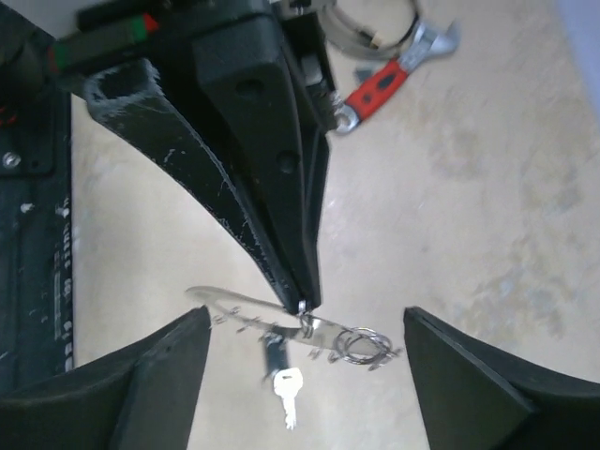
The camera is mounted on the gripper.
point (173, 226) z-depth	42.2cm
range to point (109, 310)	38.6cm
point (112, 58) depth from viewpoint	10.4cm
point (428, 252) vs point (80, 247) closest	point (80, 247)
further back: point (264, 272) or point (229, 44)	point (264, 272)
